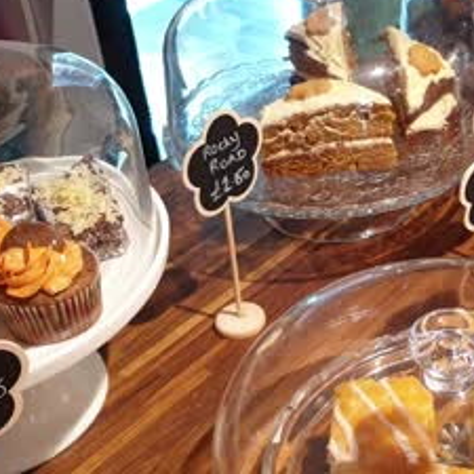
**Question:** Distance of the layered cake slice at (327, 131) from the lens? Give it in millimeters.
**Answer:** 1239 millimeters from the camera.

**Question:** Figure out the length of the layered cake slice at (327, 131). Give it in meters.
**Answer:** Around 0.112 meters, longest side.

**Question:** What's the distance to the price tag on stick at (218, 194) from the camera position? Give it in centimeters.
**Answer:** It's about 103.4 centimeters away.

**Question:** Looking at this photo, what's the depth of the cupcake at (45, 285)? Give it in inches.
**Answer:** The cupcake at (45, 285) sits about 37.4 inches away.

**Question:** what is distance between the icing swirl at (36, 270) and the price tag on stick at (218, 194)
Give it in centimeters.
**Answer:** 13.9 centimeters

